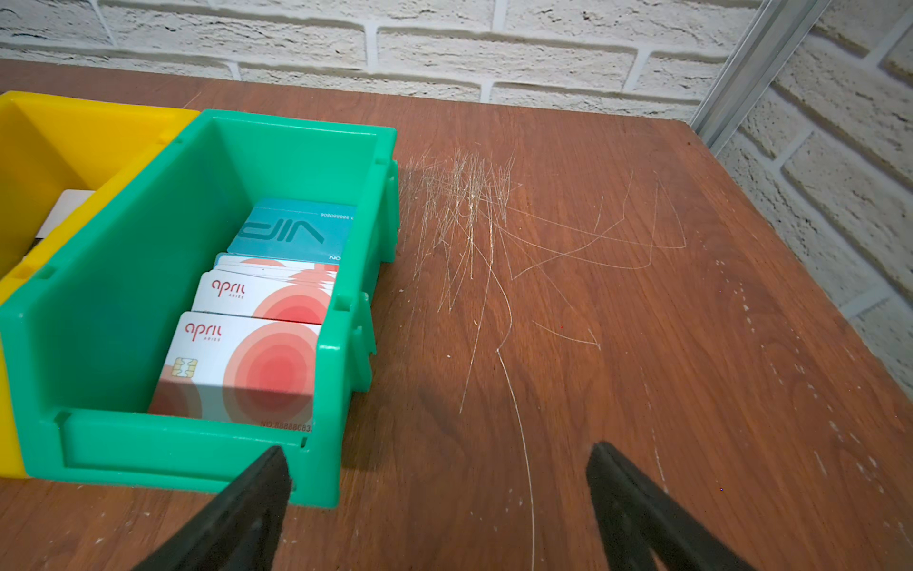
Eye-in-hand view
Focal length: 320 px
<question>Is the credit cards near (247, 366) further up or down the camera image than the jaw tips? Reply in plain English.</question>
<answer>The credit cards near (247, 366) is further up in the camera image.</answer>
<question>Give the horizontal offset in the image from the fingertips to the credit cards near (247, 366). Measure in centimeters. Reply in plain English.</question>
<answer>The side offset from the fingertips to the credit cards near (247, 366) works out to 10 cm left.</answer>
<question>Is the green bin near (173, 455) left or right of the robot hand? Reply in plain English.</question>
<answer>Relative to the gripper, the green bin near (173, 455) is on the left.</answer>
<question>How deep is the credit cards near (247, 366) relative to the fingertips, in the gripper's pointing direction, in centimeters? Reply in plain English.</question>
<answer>Measured along the approach axis, the fingertips are short of the credit cards near (247, 366) by 6 cm.</answer>
